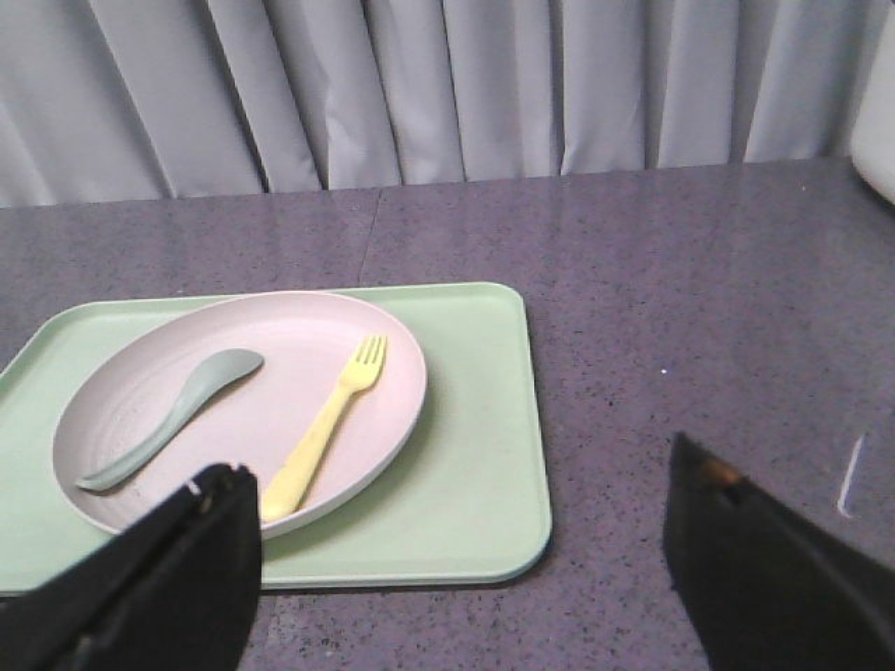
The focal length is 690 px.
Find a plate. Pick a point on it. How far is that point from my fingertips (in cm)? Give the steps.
Where the fingertips would meet: pixel (460, 508), depth ~ 11.7 cm
Plate: pixel (305, 332), depth ~ 51.4 cm
Ahead = object depth - fingertip depth = 51.4 - 11.7 = 39.7 cm
Right of the fingertips ~ -10.6 cm
Down from the fingertips ~ -2.3 cm
Straight-line distance = sqrt(ahead**2 + right**2 + down**2) = sqrt(39.7**2 + (-10.6)**2 + (-2.3)**2) = 41.2 cm
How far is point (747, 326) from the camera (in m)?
0.499
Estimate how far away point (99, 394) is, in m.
0.455
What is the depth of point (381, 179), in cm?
75.8
